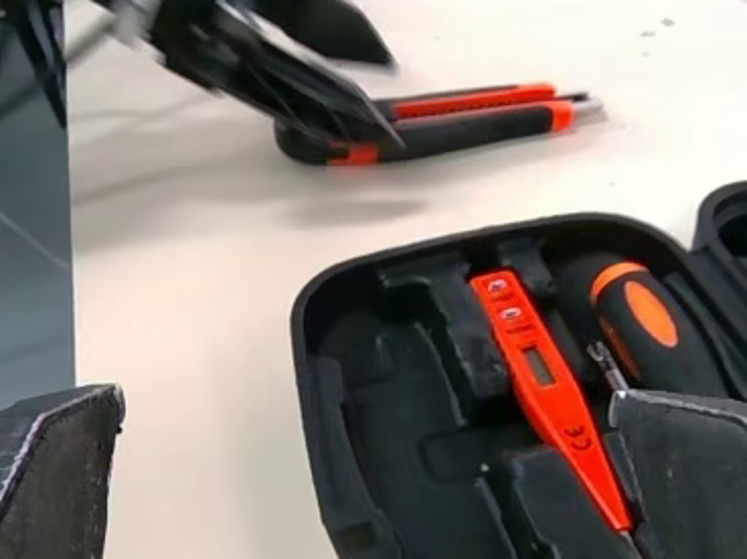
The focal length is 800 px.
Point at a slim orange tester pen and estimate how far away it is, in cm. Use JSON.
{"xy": [545, 383], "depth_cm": 24.9}
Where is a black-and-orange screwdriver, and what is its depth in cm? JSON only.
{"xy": [646, 310], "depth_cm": 25.9}
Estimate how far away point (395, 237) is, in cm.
33.5
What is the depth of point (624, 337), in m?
0.258
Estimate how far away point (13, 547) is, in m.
0.066
